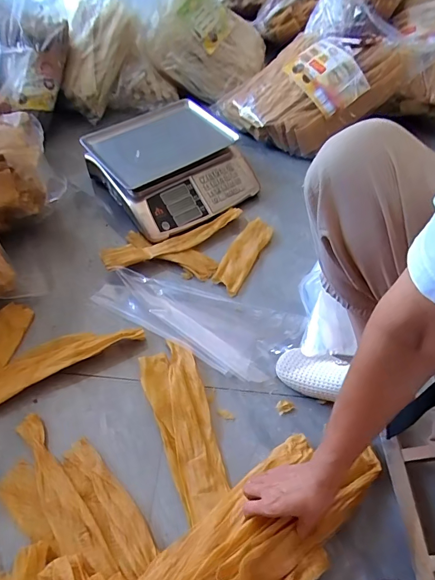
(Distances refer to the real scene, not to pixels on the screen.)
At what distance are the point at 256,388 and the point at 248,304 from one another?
7.33 inches

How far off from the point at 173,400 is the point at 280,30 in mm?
1252

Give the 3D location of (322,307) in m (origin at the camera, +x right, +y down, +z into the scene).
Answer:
(0.203, 0.039, 0.750)

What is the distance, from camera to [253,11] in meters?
1.39

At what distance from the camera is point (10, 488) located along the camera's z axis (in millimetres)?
578

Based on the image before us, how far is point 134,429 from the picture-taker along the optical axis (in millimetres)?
643

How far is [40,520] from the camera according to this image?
537 millimetres

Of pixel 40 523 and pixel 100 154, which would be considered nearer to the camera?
pixel 40 523

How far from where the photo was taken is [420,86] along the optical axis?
114.9 cm

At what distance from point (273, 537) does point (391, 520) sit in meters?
0.22

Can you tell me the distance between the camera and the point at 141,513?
0.55 meters

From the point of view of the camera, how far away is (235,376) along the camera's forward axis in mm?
711

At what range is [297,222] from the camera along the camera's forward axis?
3.184 feet

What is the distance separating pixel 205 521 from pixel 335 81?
1071mm

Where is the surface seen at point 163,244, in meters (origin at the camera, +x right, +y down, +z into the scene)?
(-0.124, -0.096, 0.900)

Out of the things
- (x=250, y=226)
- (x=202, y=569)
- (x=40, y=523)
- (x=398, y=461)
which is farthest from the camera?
(x=250, y=226)

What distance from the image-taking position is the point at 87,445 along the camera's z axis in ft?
2.01

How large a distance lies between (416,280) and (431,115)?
1052mm

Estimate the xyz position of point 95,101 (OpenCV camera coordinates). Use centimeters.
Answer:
(-34.6, -51.8, 116.4)

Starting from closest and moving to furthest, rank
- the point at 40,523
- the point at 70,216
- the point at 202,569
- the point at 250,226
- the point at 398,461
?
the point at 202,569 < the point at 40,523 < the point at 398,461 < the point at 250,226 < the point at 70,216

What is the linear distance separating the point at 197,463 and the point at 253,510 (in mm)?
133

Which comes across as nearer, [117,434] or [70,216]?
[117,434]

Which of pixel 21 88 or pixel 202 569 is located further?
pixel 21 88
